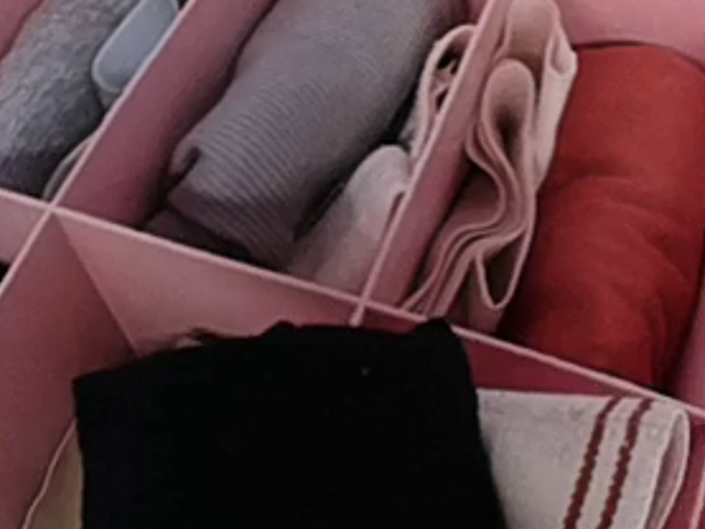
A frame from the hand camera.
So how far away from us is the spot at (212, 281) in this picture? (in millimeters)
Around 145mm.
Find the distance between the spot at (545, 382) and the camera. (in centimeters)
Roughly 13.2cm from the viewpoint.
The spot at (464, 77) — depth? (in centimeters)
Looks like 17.1cm.
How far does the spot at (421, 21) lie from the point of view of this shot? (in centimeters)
Maybe 19.5cm.
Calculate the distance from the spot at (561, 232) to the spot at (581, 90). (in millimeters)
Estimated: 40mm.
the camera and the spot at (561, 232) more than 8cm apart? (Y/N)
Y.
